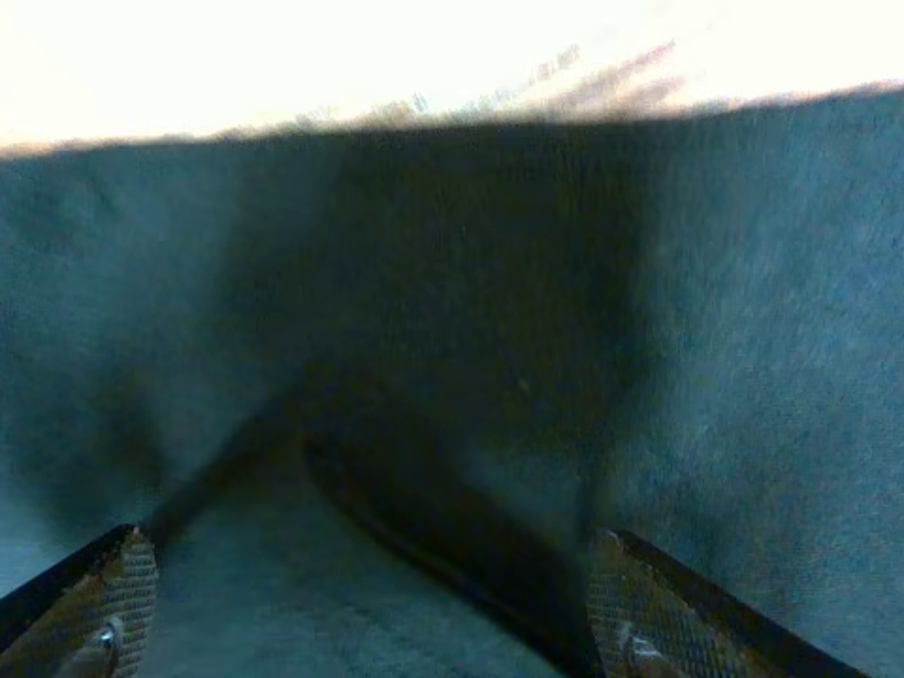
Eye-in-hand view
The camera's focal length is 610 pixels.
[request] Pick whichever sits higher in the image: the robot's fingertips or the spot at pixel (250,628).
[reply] the robot's fingertips
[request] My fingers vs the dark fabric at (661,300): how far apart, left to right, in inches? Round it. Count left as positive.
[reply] -2
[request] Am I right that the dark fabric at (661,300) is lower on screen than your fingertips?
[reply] no
